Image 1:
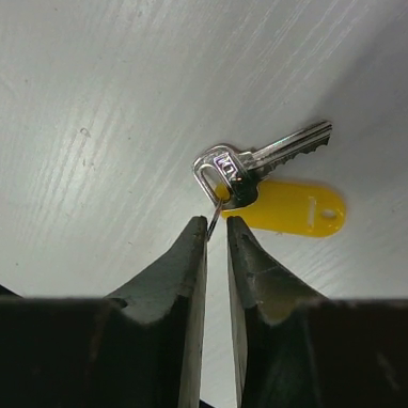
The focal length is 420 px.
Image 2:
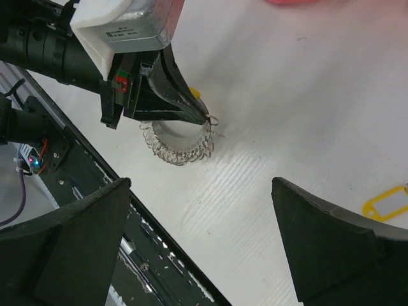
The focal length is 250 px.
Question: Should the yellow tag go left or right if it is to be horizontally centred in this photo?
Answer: left

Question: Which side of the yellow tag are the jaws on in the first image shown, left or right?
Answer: left

